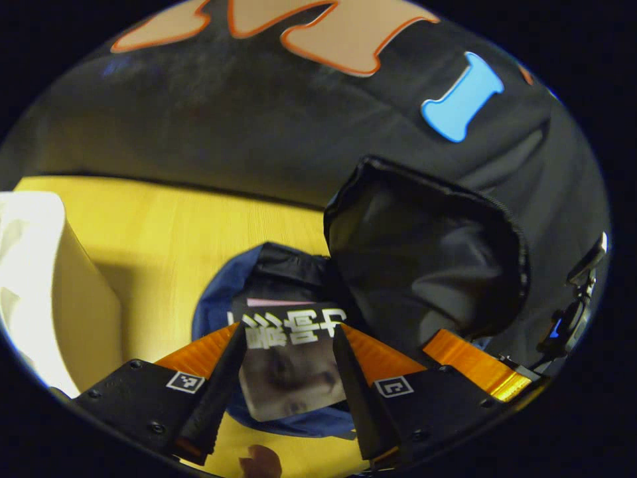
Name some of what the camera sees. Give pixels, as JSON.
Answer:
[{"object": "white bookshelf", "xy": [36, 279]}, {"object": "book", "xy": [292, 358]}]

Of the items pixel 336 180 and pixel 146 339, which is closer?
pixel 146 339

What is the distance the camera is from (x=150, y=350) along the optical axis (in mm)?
163

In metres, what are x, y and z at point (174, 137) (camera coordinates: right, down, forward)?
(-0.203, -0.173, 0.223)

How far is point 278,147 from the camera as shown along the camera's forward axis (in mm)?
301

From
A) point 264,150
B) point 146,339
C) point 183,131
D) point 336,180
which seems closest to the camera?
point 146,339

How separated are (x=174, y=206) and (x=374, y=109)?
37.2cm

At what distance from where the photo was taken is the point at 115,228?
213 millimetres

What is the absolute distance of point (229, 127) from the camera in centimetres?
24.2

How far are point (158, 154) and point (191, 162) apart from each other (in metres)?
0.062

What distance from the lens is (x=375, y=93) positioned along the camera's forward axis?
23.7 centimetres

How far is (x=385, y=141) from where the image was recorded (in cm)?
33.1

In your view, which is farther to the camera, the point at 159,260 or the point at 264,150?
the point at 264,150

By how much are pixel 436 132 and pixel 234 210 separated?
427mm

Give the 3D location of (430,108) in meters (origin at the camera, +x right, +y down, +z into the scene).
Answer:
(0.205, -0.258, 0.267)

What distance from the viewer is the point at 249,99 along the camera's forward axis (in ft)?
0.691

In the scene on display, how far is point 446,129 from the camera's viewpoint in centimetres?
31.3

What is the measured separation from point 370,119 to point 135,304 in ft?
1.499
